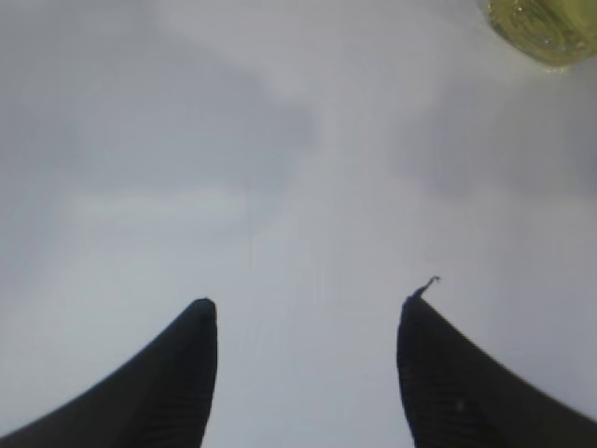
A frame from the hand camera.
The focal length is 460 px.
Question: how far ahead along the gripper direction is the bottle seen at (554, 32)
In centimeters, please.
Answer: about 13.5 centimeters

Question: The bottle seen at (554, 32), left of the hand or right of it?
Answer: right

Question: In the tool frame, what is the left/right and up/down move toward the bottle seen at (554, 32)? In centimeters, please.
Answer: right: 11.9 centimeters, up: 7.2 centimeters

